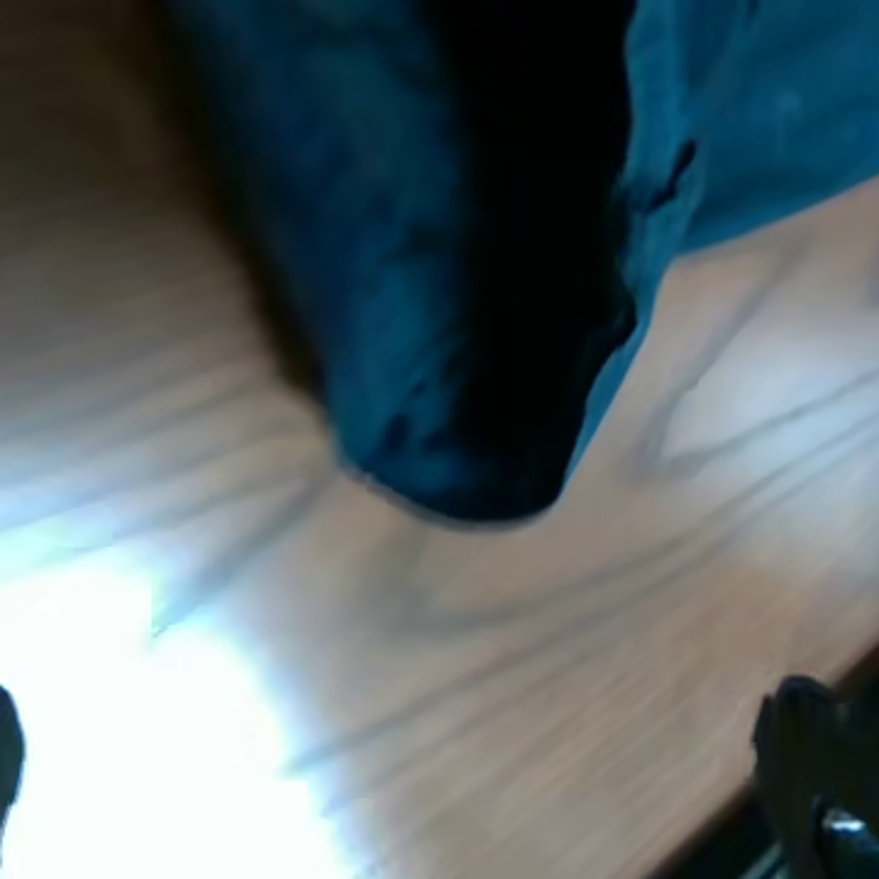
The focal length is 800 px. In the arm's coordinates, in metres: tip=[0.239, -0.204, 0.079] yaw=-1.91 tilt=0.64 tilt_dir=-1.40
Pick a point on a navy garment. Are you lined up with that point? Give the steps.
Navy garment: at (491, 150)
Going straight down, the gripper lands at: (157, 540)
Error right in the image ≈ 0.074 m
Error up in the image ≈ 0.085 m
Image right, in the arm's axes = (cos(yaw), sin(yaw)) = (cos(-1.91), sin(-1.91)) = (-0.333, -0.943)
Image up, in the arm's axes = (-sin(yaw), cos(yaw)) = (0.943, -0.333)
Move = error right × image right + error up × image up = 0.074 × (-0.333, -0.943) + 0.085 × (0.943, -0.333) = (0.056, -0.098) m
Target = tip + move = (0.239, -0.204) + (0.056, -0.098) = (0.295, -0.302) m
Distance to move = √(0.056² + (-0.098)²) = 0.113 m
Lined up (within 0.02 m)? 0.113 ≥ 0.02, so no
